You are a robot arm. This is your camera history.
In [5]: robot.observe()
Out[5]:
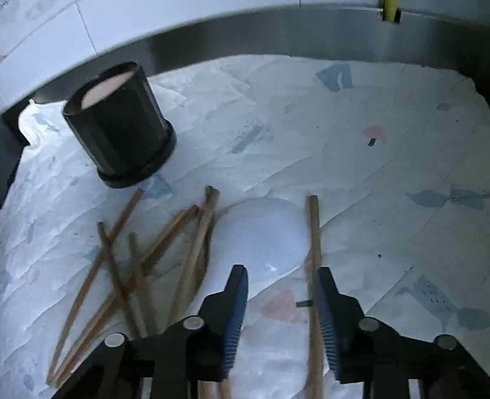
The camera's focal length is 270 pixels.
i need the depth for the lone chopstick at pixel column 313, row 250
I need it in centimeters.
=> 19.4 cm
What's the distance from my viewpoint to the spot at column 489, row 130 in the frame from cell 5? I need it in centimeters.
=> 20.0 cm
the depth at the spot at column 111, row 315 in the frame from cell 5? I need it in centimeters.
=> 19.6 cm
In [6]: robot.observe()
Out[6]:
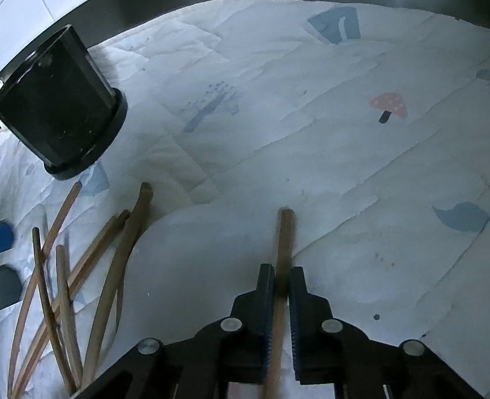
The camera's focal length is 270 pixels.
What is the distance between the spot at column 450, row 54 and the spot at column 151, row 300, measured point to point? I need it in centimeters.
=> 30.3 cm
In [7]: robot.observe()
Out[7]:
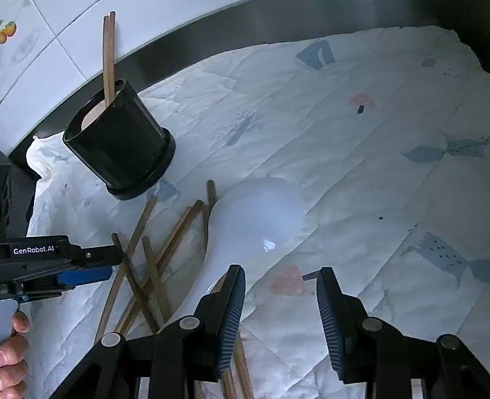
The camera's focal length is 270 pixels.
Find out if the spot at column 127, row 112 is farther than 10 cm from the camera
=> yep
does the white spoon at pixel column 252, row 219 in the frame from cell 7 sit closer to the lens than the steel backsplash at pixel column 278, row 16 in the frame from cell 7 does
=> yep
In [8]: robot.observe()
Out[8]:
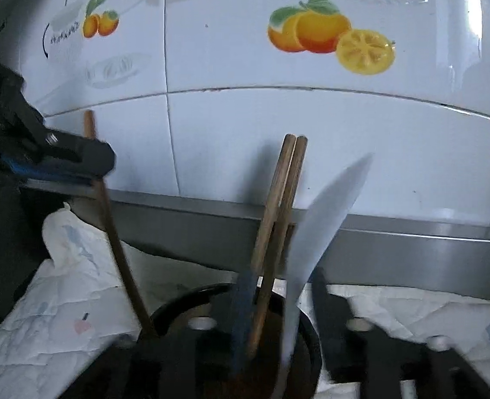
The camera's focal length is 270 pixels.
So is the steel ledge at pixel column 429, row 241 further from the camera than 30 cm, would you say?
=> nope
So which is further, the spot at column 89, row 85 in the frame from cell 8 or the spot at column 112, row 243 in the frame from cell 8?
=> the spot at column 89, row 85 in the frame from cell 8
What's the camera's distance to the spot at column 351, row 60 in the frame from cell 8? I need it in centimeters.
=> 17.0 cm
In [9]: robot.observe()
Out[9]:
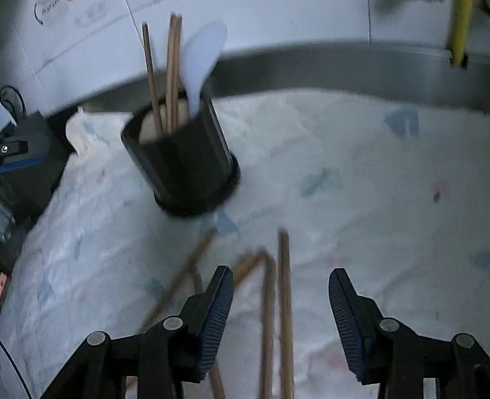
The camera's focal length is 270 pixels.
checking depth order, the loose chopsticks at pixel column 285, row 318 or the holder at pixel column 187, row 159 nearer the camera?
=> the loose chopsticks
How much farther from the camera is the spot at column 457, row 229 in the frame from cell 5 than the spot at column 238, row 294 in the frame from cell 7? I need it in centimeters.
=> 6.4 cm
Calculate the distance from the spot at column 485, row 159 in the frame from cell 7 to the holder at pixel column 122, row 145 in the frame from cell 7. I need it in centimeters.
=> 35.9 cm
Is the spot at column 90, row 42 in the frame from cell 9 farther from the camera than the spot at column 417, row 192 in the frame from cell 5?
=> yep
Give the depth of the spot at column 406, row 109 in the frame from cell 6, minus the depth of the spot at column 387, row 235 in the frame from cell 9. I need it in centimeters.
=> -6.6 cm
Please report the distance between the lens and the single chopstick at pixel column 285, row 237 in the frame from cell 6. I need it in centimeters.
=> 13.6 cm
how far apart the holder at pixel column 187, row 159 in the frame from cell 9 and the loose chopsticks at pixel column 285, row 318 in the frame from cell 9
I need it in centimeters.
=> 16.9 cm
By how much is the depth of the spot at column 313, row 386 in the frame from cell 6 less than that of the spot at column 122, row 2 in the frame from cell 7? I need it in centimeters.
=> 17.7 cm
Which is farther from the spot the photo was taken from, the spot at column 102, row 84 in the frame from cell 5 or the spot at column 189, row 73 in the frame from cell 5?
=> the spot at column 189, row 73 in the frame from cell 5
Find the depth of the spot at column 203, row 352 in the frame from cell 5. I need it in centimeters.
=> 7.3 cm
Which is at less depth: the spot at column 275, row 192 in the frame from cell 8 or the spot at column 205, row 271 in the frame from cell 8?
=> the spot at column 275, row 192 in the frame from cell 8
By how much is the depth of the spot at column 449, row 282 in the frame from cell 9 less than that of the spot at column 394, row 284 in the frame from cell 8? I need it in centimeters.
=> 4.3 cm
